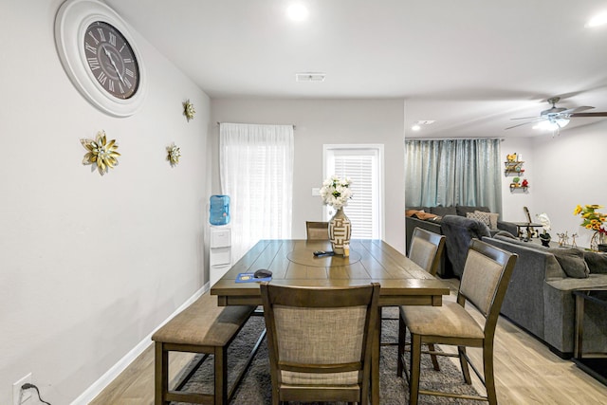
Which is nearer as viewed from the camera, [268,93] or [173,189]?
[173,189]

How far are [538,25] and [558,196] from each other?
5.51 meters

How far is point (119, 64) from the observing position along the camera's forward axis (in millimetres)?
2045

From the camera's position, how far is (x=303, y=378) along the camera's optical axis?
1.20 m

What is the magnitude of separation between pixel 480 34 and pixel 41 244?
131 inches

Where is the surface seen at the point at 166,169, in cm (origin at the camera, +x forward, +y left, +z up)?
(277, 133, 32)

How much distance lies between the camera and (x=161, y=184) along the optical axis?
8.80ft

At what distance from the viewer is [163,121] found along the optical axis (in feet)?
8.86

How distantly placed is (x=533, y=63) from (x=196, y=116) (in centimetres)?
367

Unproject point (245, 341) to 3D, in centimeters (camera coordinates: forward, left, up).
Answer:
(246, 50, -120)

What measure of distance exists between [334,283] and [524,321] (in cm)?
225

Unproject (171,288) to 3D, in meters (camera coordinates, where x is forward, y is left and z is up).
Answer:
(2.86, 1.32, -0.86)

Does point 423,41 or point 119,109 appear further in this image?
point 423,41

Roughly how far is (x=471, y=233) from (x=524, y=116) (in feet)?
9.39

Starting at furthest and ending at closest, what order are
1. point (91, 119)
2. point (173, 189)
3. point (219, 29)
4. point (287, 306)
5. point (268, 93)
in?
1. point (268, 93)
2. point (173, 189)
3. point (219, 29)
4. point (91, 119)
5. point (287, 306)

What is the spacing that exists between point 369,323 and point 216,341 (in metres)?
0.77

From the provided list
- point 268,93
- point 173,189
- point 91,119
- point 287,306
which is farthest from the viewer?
point 268,93

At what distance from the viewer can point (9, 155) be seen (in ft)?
4.32

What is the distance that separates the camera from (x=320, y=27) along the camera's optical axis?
2232mm

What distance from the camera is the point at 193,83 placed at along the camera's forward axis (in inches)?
132

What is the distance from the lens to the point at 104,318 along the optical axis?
1938 mm

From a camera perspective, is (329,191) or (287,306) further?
(329,191)

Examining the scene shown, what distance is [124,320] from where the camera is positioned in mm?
2146
